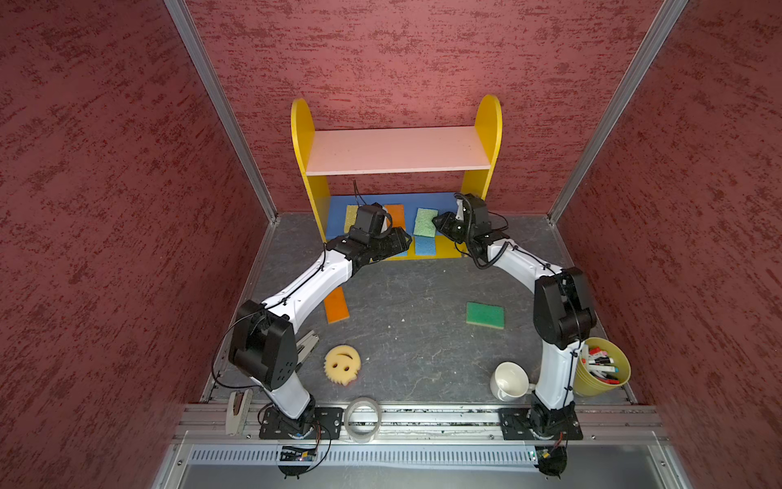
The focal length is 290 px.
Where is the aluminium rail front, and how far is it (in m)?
(198, 426), 0.751 m
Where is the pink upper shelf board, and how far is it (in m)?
(413, 149), 0.834 m
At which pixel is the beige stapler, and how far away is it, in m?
(238, 404), 0.757 m
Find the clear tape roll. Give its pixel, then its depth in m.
(363, 415), 0.775 m
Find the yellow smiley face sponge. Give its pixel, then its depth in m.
(342, 363), 0.822 m
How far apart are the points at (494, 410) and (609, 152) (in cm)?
87.6
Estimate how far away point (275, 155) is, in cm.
106.6
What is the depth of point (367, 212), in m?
0.648
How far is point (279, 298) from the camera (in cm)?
48.5
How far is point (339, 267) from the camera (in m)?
0.570
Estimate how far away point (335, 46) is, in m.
0.789
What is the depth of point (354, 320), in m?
0.938
